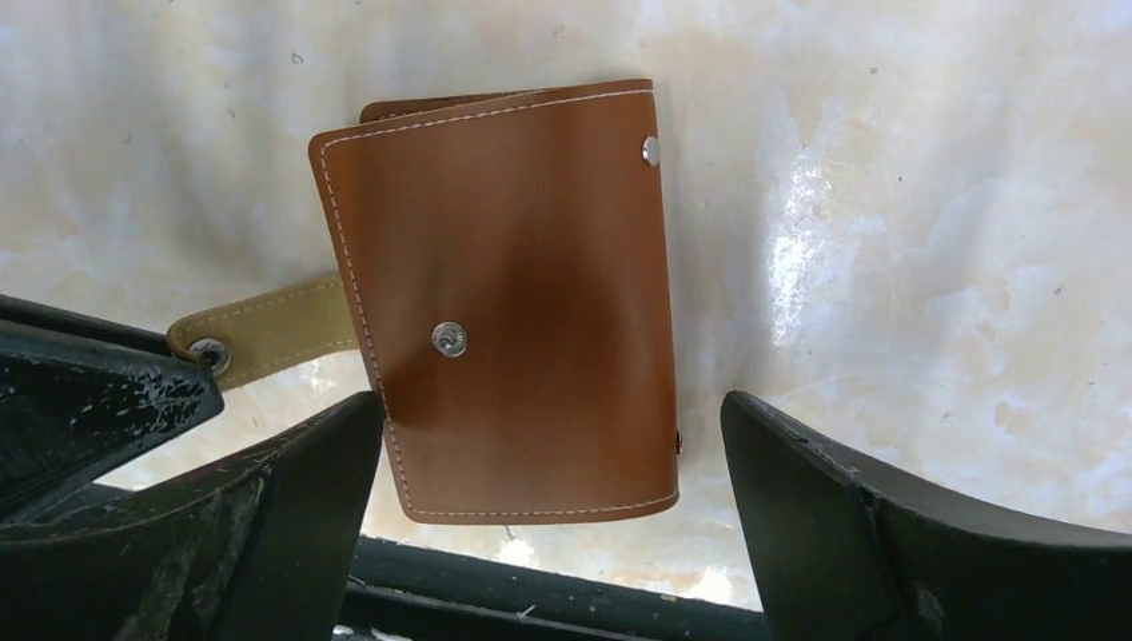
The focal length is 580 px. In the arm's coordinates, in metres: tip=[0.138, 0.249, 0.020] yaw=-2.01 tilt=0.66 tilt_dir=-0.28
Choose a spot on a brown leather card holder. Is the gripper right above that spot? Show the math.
Brown leather card holder: at (507, 307)
Spot straight below the gripper: (551, 404)
Offset right in the image ≈ -0.008 m
Offset up in the image ≈ 0.027 m
Image right, in the arm's axes = (cos(yaw), sin(yaw)) = (cos(-2.01), sin(-2.01)) = (-0.425, -0.905)
Image up, in the arm's axes = (-sin(yaw), cos(yaw)) = (0.905, -0.425)
Move = offset right * image right + offset up * image up = -0.008 * (-0.425, -0.905) + 0.027 * (0.905, -0.425) = (0.028, -0.004) m
Goal = tip + move = (0.138, 0.249) + (0.028, -0.004) = (0.166, 0.245) m
Length of the move = sqrt(0.028^2 + (-0.004)^2) = 0.028 m
Lined up (within 0.02 m)? 0.028 >= 0.02, so no
